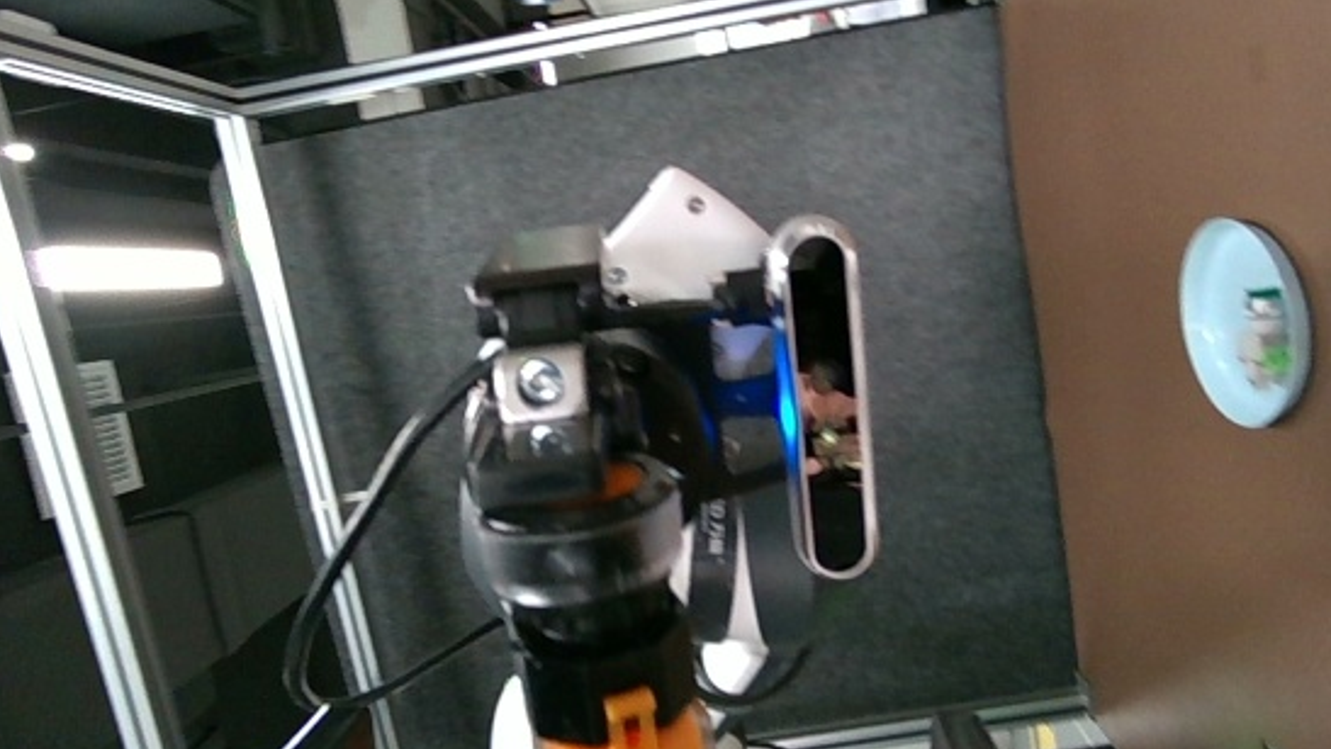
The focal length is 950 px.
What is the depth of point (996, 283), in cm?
149.8
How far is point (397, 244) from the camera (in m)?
1.57
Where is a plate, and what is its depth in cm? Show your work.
Pixel: (1239, 288)
Endpoints: (1245, 222), (1245, 426)
Size in the image = 426 − 222 = 204 px
Real size ≈ 18.3 cm
Distance from the camera = focal length × real size / size in the image = 950 × 18.3 / 204 = 85.2 cm
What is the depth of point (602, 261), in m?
0.33
